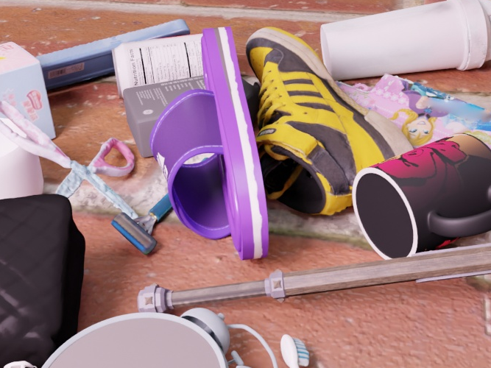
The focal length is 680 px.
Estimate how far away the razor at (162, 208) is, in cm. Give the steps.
Opposite edges: (206, 153), (144, 254)
Actual size across the line of sight ≈ 10.9 cm
Apparent size = √((206 − 144)² + (254 − 153)²) = 119 px
Depth = focal length × actual size ÷ apparent size = 680 × 10.9 ÷ 119 = 62.3 cm
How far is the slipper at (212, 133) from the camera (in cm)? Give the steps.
Opposite edges: (205, 29), (250, 259)
Actual size across the line of sight ≈ 20.9 cm
Apparent size = √((250 − 205)² + (259 − 29)²) = 234 px
Depth = focal length × actual size ÷ apparent size = 680 × 20.9 ÷ 234 = 60.7 cm
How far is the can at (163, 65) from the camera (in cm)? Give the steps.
Opposite edges: (114, 71), (201, 57)
Actual size across the line of sight ≈ 10.6 cm
Apparent size = √((201 − 114)² + (71 − 57)²) = 88 px
Depth = focal length × actual size ÷ apparent size = 680 × 10.6 ÷ 88 = 81.9 cm
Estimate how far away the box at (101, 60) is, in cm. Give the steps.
Opposite edges: (42, 71), (189, 33)
Actual size across the line of sight ≈ 19.4 cm
Apparent size = √((189 − 42)² + (71 − 33)²) = 152 px
Depth = focal length × actual size ÷ apparent size = 680 × 19.4 ÷ 152 = 86.8 cm
